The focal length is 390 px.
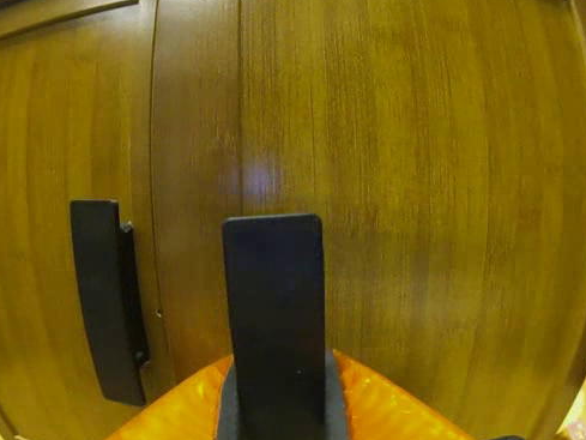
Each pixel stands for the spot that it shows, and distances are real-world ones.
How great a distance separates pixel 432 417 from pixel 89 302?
0.199 metres

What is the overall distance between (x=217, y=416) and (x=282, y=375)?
0.106ft

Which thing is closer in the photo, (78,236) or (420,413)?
(420,413)

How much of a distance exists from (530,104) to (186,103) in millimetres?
192

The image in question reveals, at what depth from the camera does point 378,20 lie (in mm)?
171

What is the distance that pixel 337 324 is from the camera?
192mm

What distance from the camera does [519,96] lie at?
0.606ft

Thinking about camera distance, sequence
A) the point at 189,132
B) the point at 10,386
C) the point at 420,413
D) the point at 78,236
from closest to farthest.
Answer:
1. the point at 420,413
2. the point at 189,132
3. the point at 78,236
4. the point at 10,386

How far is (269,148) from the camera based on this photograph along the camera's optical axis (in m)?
0.175

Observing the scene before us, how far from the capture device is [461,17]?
17.3 cm

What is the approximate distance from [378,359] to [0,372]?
1.170 ft

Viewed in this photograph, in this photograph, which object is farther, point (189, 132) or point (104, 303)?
point (104, 303)

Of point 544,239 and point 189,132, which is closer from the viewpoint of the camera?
point 189,132

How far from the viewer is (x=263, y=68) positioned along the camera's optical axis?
0.559 ft

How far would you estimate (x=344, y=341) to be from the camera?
19.5cm

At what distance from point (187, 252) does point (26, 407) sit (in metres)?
0.333

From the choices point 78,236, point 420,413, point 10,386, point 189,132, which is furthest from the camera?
point 10,386

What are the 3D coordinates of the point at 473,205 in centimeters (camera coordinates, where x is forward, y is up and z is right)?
(19.4, 0.8, 9.9)

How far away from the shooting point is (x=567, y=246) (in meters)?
0.205

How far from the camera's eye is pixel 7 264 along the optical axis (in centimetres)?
23.9

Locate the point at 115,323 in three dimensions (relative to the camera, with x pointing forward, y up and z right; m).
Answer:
(0.210, -0.073, -0.107)

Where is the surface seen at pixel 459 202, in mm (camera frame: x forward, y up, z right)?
(193, 10, 90)

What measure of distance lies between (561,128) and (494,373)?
184 millimetres
